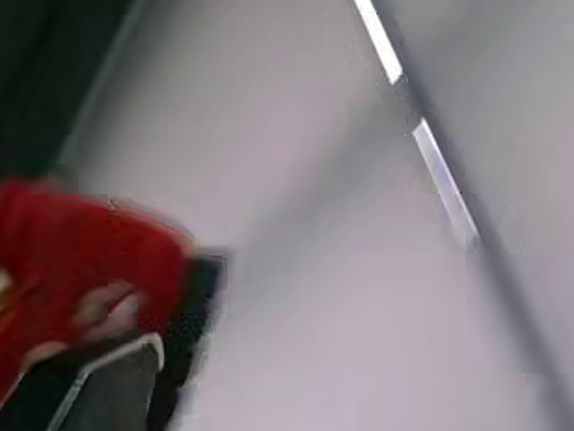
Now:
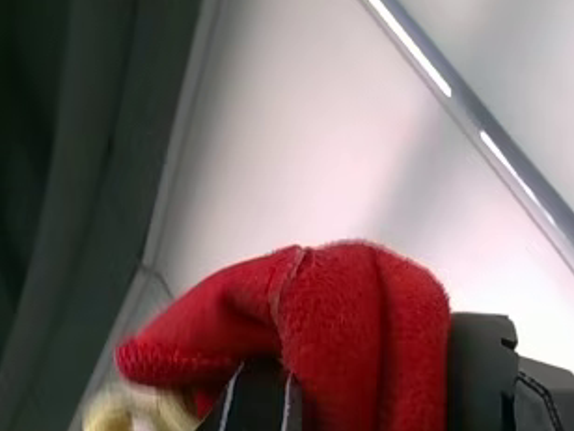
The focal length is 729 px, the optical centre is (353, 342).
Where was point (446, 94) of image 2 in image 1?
[391, 78]
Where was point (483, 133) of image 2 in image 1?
[423, 121]
